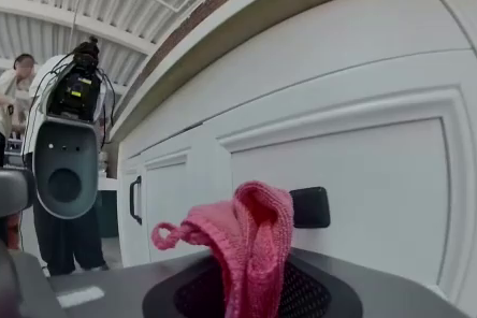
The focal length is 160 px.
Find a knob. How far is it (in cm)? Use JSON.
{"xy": [309, 205], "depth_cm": 11.4}
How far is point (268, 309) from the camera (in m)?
0.076
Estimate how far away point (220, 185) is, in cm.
18.8
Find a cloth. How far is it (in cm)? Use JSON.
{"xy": [249, 272], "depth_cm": 7.3}
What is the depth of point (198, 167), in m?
0.215
